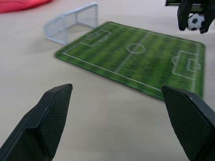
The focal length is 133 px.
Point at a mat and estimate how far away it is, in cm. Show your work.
Position in the image: (134, 57)
Opposite edges: (67, 45), (204, 76)
Size in pixels = sqrt((204 - 67)^2 + (76 - 45)^2) = 140 px
Real size ≈ 23.4 cm
Distance = focal length * real size / size in pixels = 133 * 23.4 / 140 = 22.2 cm
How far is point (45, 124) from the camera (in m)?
0.061
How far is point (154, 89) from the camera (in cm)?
16.9
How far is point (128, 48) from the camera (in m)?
0.247
